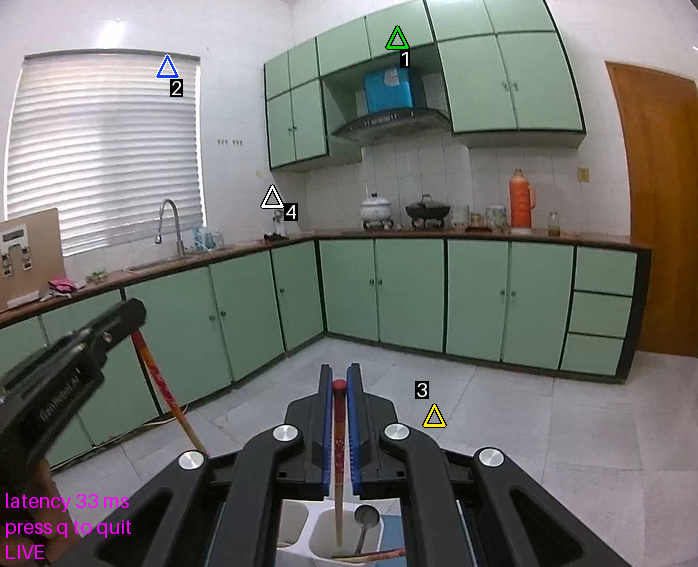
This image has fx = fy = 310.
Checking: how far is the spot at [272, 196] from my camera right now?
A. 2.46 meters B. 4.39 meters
A
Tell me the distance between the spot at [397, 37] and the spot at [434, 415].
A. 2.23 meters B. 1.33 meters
A
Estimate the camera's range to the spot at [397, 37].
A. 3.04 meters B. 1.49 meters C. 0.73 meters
B
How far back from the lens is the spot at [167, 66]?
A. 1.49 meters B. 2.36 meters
A
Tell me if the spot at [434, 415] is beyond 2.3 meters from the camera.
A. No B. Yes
A
